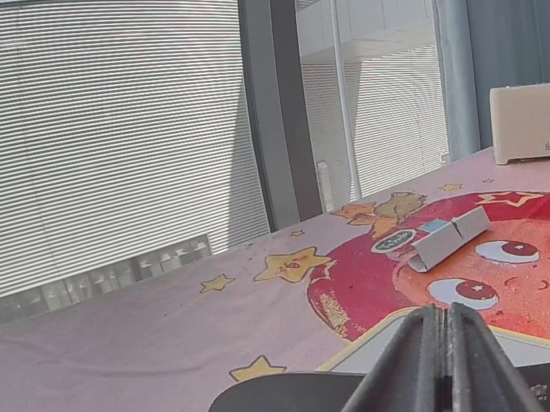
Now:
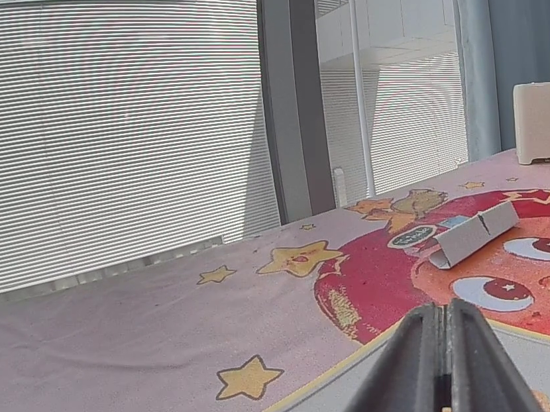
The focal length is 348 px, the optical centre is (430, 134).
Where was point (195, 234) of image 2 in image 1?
[179, 233]
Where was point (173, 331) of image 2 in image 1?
[185, 338]
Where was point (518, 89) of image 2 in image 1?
[494, 92]
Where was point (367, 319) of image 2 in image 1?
[355, 319]
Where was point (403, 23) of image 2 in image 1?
[382, 24]
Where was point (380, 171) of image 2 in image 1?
[363, 164]
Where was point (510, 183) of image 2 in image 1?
[486, 185]
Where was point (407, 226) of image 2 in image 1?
[389, 231]
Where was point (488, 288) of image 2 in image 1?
[460, 289]
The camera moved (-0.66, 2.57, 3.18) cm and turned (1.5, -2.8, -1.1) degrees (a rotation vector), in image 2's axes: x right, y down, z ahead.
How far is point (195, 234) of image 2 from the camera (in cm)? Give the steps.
Match in image 1: (179, 233)
Lens distortion: too large to triangulate
Estimated depth ≈ 67.5 cm
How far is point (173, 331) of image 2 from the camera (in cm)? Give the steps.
Match in image 1: (185, 338)
Lens distortion: too large to triangulate
Estimated depth ≈ 18.4 cm
